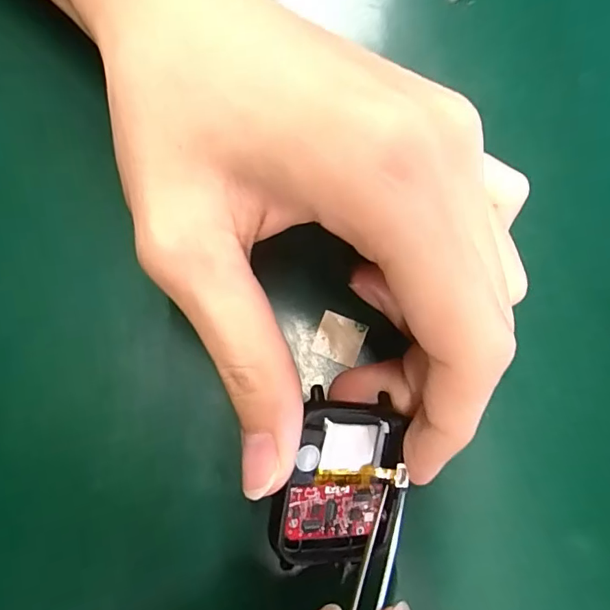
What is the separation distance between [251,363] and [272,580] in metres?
0.070

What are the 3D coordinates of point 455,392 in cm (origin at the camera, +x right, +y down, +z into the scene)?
(3.4, 2.0, 10.7)

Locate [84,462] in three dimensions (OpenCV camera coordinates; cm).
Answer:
(-6.9, 4.9, 14.5)

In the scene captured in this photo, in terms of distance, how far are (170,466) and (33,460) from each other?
0.140 ft

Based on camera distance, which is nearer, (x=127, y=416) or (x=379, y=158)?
(x=379, y=158)

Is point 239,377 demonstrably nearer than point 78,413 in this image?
Yes

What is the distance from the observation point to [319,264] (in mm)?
168

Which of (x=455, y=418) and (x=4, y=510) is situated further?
(x=4, y=510)

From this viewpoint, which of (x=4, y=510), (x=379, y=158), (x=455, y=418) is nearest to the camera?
(x=379, y=158)

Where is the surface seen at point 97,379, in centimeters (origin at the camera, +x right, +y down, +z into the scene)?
(-6.8, 2.4, 15.1)

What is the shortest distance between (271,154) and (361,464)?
88 millimetres

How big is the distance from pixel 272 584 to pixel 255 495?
1.62 inches

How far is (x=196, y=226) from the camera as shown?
0.110m

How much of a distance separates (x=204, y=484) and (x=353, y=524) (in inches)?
1.85

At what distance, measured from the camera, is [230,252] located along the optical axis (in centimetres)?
11.3

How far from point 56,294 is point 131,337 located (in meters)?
0.032

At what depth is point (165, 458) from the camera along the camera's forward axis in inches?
5.76

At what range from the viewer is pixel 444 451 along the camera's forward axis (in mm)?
120

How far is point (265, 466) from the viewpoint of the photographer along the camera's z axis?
4.49 inches

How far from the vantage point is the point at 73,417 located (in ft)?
0.484

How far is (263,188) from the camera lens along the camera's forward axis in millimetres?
106

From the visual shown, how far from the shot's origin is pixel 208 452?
147 millimetres

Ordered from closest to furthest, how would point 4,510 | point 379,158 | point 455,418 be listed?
point 379,158, point 455,418, point 4,510
